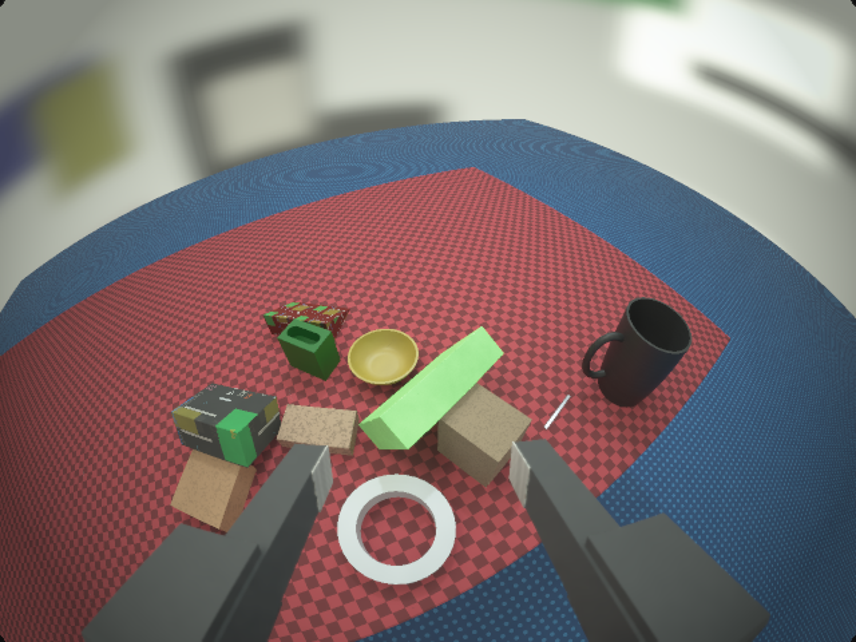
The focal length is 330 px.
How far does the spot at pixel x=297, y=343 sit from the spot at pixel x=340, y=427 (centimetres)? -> 11.8
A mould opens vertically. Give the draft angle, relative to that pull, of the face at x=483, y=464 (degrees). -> 0
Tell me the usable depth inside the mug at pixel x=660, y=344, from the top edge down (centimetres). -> 11.9
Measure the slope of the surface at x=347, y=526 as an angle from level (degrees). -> 0
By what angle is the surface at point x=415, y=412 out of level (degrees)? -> 32
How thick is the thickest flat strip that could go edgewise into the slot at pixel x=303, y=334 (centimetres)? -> 1.9
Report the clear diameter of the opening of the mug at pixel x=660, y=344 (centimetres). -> 8.5
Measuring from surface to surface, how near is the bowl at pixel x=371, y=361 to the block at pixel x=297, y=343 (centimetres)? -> 1.8
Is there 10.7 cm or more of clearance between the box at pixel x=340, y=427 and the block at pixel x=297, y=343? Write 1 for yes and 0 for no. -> 0
